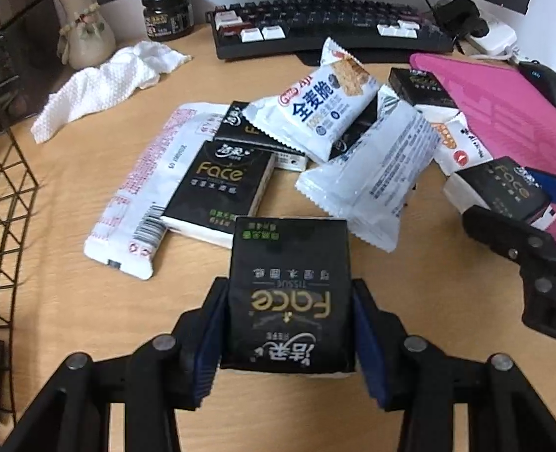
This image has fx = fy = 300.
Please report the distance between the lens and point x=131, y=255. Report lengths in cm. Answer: 15.4 centimeters
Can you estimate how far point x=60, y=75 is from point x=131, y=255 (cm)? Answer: 32.5 centimeters
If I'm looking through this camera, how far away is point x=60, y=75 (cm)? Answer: 28.9 centimeters
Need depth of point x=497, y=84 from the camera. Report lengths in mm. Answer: 279 millimeters
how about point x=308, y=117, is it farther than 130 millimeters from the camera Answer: yes
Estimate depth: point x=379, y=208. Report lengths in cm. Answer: 13.5 centimeters
